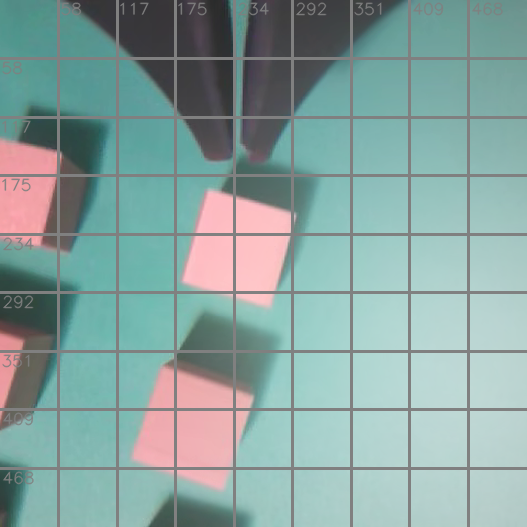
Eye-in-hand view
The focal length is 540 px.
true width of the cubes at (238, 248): 29 millimeters.
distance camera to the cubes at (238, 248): 168 millimeters.
